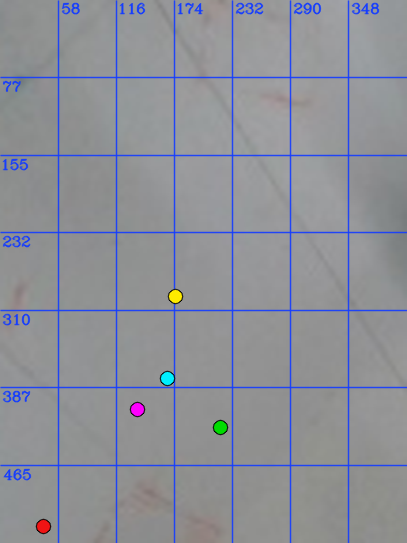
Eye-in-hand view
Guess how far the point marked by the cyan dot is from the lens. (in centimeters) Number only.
24.4
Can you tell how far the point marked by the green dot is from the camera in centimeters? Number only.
26.0
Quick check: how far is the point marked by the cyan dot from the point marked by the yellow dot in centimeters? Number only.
2.6
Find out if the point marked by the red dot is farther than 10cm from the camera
Yes.
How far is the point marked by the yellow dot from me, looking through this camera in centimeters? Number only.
23.8
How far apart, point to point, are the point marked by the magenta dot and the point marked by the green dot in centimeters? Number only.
3.3
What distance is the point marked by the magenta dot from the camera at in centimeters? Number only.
23.9
